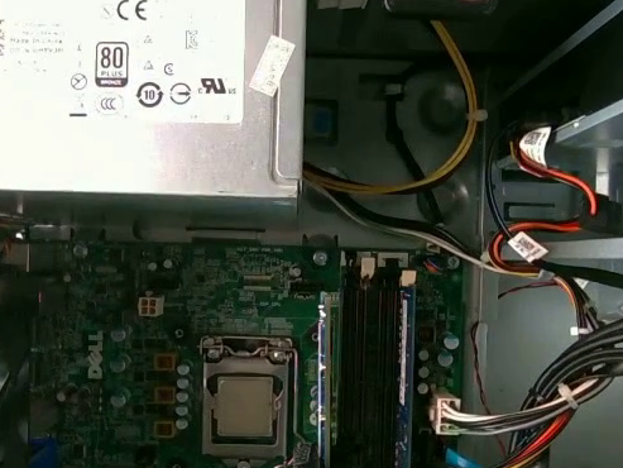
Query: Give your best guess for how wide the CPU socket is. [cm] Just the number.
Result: 4.6
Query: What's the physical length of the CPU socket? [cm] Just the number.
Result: 6.6
